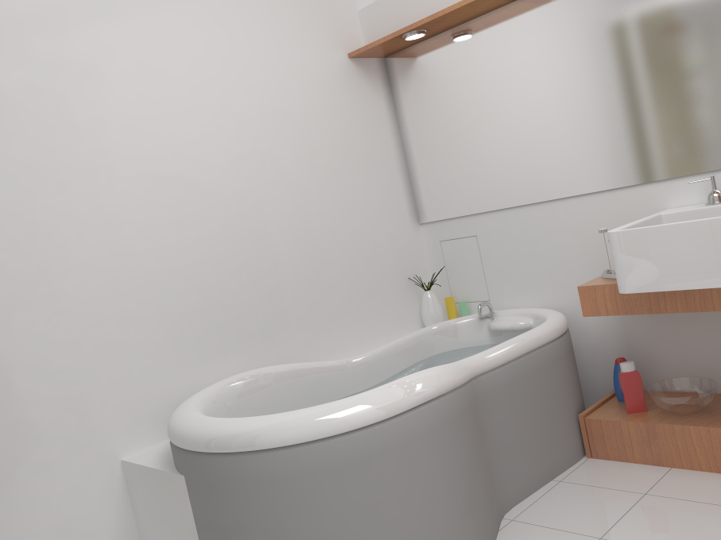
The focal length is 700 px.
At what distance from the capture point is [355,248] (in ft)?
11.1

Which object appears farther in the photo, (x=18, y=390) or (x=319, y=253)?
(x=319, y=253)

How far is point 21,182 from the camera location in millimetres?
2357

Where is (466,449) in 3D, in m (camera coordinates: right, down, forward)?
(0.34, 0.57, 2.26)

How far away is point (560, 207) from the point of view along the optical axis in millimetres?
3137

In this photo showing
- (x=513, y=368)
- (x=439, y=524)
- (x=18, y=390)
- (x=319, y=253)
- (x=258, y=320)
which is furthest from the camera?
(x=319, y=253)

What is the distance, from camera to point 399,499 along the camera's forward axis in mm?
2023

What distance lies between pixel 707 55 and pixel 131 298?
2.29 meters

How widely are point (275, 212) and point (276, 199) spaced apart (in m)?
0.06

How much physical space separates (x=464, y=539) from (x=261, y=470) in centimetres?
68

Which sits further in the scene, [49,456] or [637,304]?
[637,304]

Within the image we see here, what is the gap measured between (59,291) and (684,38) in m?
2.44

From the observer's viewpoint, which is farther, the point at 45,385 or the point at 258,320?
the point at 258,320

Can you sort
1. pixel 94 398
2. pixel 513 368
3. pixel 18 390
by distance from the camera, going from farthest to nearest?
pixel 513 368 > pixel 94 398 > pixel 18 390

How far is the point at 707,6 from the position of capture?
2545 millimetres

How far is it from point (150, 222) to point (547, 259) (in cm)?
175

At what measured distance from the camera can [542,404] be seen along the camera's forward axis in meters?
2.75

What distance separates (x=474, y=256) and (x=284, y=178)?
1.05 m

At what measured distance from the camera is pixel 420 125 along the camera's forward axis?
358 cm

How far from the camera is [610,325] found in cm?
309

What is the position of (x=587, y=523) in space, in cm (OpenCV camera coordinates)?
(75, 84, 237)

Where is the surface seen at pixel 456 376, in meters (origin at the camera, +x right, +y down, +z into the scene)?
(0.31, 0.35, 2.31)

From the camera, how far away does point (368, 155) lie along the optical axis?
11.5 feet
